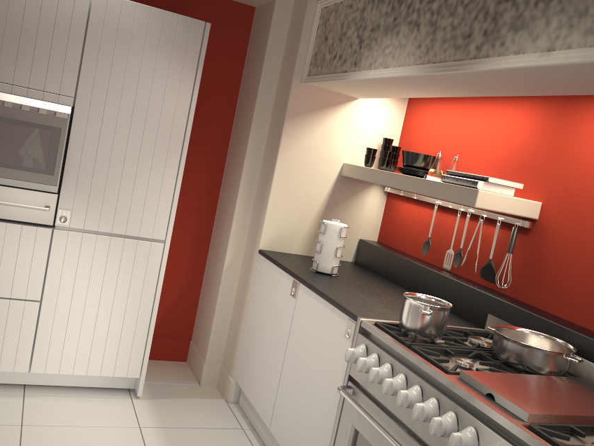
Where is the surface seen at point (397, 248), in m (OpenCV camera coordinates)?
(0.64, 0.16, 3.97)

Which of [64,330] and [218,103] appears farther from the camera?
[218,103]

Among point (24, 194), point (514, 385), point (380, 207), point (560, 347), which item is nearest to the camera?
point (514, 385)

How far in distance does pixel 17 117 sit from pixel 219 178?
1550 mm

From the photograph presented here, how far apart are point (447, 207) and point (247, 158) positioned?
1.32m

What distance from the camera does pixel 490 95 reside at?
2788mm

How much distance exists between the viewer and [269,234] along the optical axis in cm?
392

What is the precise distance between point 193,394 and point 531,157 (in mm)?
2527

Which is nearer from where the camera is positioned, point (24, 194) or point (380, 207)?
point (24, 194)

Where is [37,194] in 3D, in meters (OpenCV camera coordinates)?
(-1.40, -0.15, 3.34)

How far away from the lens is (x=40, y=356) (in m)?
3.49

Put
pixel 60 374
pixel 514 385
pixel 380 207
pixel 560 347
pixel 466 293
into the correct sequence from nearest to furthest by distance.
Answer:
pixel 514 385 → pixel 560 347 → pixel 466 293 → pixel 60 374 → pixel 380 207

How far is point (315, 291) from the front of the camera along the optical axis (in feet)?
10.1

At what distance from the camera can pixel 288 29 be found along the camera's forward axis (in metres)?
3.99

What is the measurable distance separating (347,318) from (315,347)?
1.07ft

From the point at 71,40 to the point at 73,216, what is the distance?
0.94m

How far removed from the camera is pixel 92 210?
136 inches

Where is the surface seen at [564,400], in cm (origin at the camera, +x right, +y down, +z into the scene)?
(86, 57, 202)

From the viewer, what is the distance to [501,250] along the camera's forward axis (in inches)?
123

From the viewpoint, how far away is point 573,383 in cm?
224

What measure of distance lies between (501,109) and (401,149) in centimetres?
93

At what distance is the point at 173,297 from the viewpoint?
448 centimetres

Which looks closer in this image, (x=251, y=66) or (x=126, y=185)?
(x=126, y=185)
